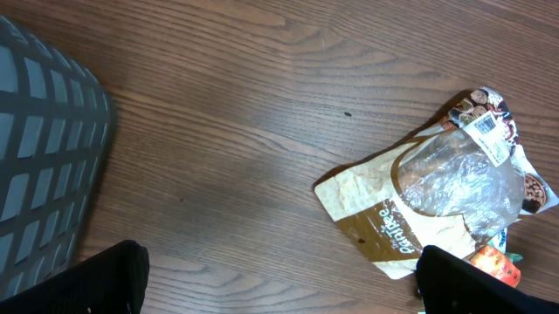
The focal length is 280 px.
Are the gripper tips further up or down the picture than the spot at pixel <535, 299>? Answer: Up
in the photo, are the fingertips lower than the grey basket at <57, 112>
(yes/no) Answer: Yes
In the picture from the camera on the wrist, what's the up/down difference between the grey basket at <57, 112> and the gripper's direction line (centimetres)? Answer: Up: 1.8 cm
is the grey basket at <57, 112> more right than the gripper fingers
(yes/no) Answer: No
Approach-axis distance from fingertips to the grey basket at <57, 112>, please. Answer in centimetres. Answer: About 10.6 cm
